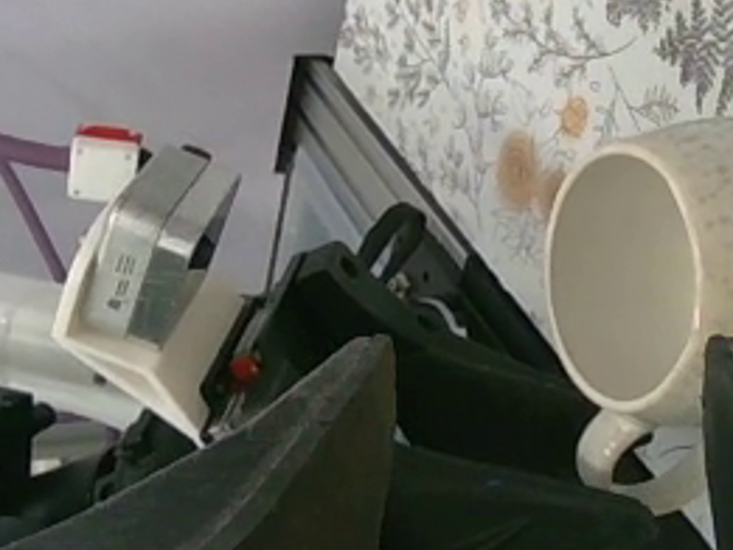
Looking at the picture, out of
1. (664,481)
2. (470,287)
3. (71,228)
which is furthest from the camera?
(71,228)

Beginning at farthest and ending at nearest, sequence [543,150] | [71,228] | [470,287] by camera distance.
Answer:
1. [71,228]
2. [470,287]
3. [543,150]

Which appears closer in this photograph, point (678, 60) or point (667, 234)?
point (667, 234)

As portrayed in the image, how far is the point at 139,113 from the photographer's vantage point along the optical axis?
0.787 m

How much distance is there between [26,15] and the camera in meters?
0.730

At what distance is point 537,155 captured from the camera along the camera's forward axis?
51.4cm

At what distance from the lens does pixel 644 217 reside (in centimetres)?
34.9

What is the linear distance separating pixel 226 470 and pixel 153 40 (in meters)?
0.696

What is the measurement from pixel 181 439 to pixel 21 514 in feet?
0.211

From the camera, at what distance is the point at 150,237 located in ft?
0.951

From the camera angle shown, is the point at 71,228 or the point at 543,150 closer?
the point at 543,150

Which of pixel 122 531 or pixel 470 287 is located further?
pixel 470 287

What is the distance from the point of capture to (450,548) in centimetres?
32.0

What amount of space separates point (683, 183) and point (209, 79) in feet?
1.805

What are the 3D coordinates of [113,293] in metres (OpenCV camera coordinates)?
(-0.064, 0.004, 0.300)

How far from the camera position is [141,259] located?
0.962 feet

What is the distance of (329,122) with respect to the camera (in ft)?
2.518

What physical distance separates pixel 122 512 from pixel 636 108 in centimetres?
38.2

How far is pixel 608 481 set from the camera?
341 mm

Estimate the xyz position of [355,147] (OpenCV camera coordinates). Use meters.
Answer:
(-0.006, -0.084, 0.730)

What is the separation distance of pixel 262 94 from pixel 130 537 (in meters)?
0.740

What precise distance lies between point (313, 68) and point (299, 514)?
2.364ft

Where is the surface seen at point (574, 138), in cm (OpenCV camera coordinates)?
(9.3, -6.1, 48.5)
